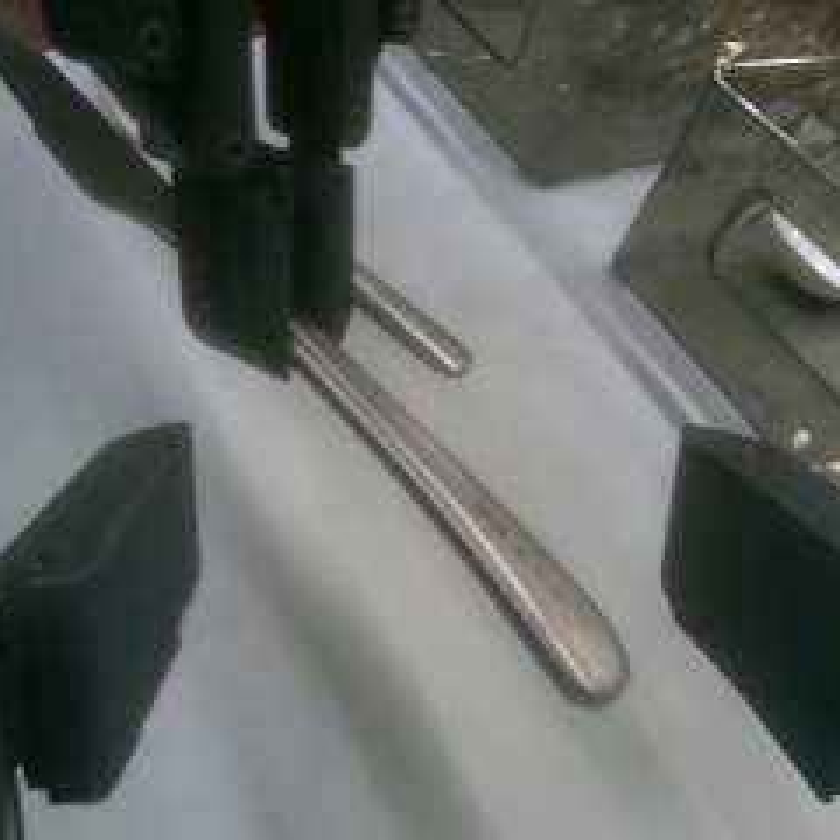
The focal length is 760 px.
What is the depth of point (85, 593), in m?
0.065
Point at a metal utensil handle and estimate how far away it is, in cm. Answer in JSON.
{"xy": [568, 624], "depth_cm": 13.2}
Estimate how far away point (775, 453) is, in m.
0.091
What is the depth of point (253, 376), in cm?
22.3
